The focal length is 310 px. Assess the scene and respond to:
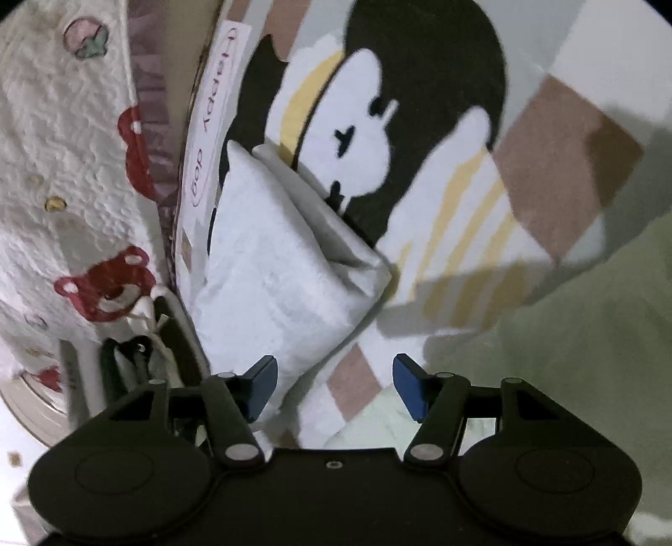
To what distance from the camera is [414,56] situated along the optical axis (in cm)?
12.8

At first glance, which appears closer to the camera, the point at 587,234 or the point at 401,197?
the point at 587,234

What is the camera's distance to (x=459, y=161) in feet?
0.42

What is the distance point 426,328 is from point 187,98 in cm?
47.9

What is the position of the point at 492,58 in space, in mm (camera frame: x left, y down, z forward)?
(-73, -107, 99)

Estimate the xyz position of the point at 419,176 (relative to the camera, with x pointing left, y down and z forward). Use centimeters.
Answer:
(-4.4, -5.9, 14.8)

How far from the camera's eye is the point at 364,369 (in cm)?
21.0

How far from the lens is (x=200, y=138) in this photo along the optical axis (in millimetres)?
376

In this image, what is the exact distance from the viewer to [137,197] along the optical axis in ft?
1.50

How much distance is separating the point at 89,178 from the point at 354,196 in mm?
471

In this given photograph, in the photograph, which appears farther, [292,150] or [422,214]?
[292,150]

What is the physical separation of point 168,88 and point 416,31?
40.3cm

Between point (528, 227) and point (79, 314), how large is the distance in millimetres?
812

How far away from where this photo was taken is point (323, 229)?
0.20 metres

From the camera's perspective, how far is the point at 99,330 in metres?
0.62

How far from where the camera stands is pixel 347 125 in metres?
0.17

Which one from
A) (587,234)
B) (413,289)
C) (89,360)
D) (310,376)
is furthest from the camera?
(89,360)

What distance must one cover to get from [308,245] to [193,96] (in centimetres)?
38.2

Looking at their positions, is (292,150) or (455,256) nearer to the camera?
(455,256)

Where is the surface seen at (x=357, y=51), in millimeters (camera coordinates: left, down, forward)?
(-15, -151, 153)

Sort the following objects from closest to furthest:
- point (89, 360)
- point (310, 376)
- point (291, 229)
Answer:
point (291, 229), point (310, 376), point (89, 360)

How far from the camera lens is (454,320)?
5.94 inches

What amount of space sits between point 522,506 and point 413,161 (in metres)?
0.15
